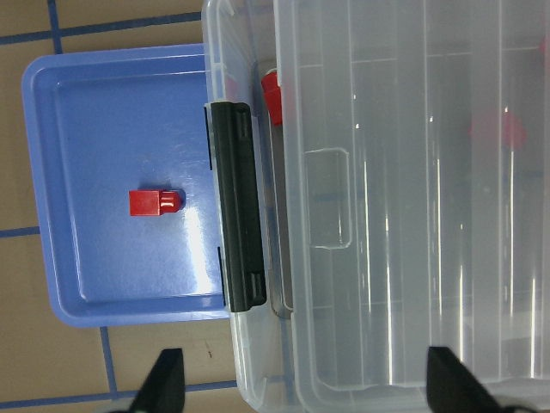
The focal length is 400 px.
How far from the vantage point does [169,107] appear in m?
0.500

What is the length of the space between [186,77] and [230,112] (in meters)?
0.200

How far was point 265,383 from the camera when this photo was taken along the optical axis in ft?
1.230

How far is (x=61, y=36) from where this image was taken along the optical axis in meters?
0.494

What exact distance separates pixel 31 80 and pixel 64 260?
225 mm

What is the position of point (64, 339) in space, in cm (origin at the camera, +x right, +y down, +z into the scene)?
(-29.0, 18.0, 53.5)

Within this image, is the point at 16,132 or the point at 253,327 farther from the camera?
the point at 16,132

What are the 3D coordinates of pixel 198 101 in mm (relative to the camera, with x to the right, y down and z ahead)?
(-101, -132, 499)

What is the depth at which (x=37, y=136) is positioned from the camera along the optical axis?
1.603 feet

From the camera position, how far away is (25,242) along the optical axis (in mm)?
521

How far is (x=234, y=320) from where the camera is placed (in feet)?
1.150

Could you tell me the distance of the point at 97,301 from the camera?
20.85 inches

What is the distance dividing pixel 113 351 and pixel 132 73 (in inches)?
14.42

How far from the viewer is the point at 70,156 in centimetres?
50.8

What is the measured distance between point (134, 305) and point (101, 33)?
34.7cm

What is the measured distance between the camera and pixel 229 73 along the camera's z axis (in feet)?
1.115

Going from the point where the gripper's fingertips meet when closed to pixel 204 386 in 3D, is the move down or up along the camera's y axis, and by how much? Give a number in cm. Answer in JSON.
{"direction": "down", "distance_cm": 18.8}

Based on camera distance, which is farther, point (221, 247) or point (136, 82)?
point (136, 82)

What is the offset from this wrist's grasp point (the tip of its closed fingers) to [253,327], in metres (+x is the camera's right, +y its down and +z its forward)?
(-0.035, 0.052, 0.203)

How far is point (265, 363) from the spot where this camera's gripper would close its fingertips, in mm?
245

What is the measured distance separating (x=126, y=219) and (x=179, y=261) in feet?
0.283

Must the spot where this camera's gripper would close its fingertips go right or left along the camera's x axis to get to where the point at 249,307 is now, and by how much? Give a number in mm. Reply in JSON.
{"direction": "left", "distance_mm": 37}

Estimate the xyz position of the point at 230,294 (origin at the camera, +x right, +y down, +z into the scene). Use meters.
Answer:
(-0.041, 0.076, 0.343)

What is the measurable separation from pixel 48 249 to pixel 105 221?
0.075 meters

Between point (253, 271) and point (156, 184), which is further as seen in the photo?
point (156, 184)
